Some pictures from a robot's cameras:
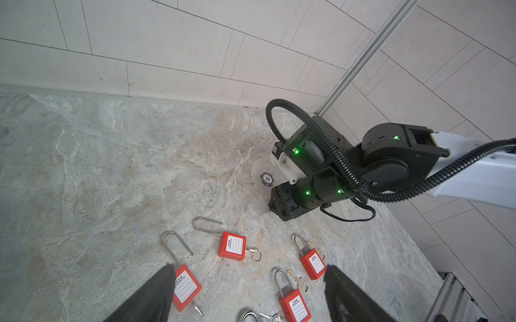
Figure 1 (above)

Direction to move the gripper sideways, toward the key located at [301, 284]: right.
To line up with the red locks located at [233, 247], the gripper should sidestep left.
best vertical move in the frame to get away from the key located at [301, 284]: up
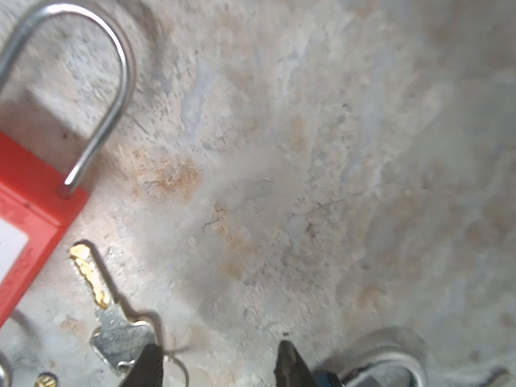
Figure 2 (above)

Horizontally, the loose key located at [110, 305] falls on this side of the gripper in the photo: left
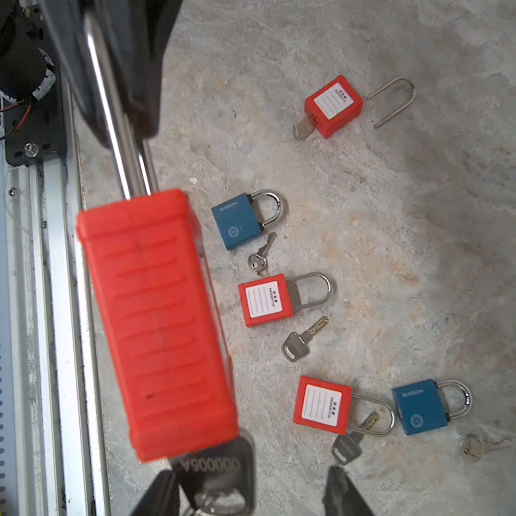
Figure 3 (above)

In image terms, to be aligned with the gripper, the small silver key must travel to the left.
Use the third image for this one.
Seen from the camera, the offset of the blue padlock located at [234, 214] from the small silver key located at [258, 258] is 2.5 centimeters to the left, 4.1 centimeters up and 0.3 centimeters back.
